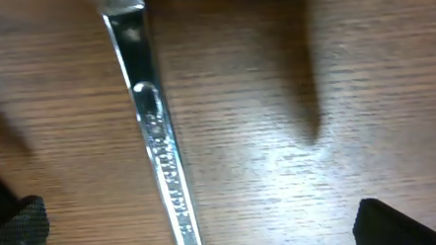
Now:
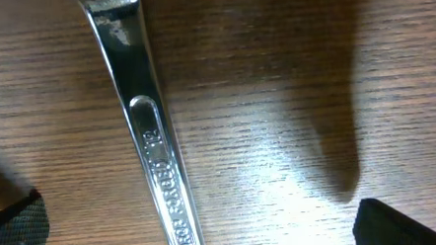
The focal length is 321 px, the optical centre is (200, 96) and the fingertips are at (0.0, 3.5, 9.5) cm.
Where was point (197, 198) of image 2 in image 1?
[191, 174]
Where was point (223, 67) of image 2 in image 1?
[210, 61]
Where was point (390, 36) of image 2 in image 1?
[345, 36]
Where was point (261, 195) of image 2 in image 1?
[245, 172]
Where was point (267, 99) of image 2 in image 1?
[247, 88]
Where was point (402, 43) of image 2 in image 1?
[356, 43]
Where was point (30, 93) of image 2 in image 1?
[56, 80]
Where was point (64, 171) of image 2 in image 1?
[79, 148]
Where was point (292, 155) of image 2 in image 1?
[270, 137]
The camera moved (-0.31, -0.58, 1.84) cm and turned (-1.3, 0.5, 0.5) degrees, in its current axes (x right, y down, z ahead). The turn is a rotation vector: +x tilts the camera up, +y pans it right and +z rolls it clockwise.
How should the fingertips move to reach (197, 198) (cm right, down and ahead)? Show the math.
Same point in image 1: (191, 174)
Lens distortion: small
Corrected for the turn = (191, 174) rotated by (1.3, -0.5, -0.5) degrees = (189, 166)
Shift in y = 166 - 198 = -32 px
Pixels from centre = 166 - 96 = 70 px
Depth = (focal length * move down - pixels from centre * move ahead) / shift = (321 * (-0.58) - 70 * 1.84) / (-32) = (-186.18 - 128.8) / (-32) = -314.98 / (-32) = 9.8 cm
Right of the camera = (x - centre x) * depth / focal length = (197 - 200) * 9.8 / 321 = -0.1 cm
Down from the camera = (y - centre y) * depth / focal length = (198 - 96) * 9.8 / 321 = 3.1 cm
From the fingertips = (right, down, depth) - fingertips = (-0.1, 3.1, 9.8) - (0.0, 3.5, 9.5) = (-0.1, -0.4, 0.3) cm
Between the fingers? yes
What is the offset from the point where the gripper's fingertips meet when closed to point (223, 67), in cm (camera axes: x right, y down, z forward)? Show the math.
Same point in image 1: (210, 61)
Lens distortion: small
Corrected for the turn = (210, 61) rotated by (1.3, -0.5, -0.5) degrees = (207, 54)
Shift in x = 207 - 223 = -16 px
Pixels from centre = 207 - 200 = 7 px
Depth = (focal length * move right - pixels from centre * move ahead) / shift = (321 * (-0.31) - 7 * 1.84) / (-16) = (-99.51 - 12.88) / (-16) = -112.39 / (-16) = 7.0 cm
Right of the camera = (x - centre x) * depth / focal length = (223 - 200) * 7.0 / 321 = 0.5 cm
Down from the camera = (y - centre y) * depth / focal length = (67 - 96) * 7.0 / 321 = -0.6 cm
From the fingertips = (right, down, depth) - fingertips = (0.5, -0.6, 7.0) - (0.0, 3.5, 9.5) = (0.5, -4.1, -2.5) cm
Between the fingers? no
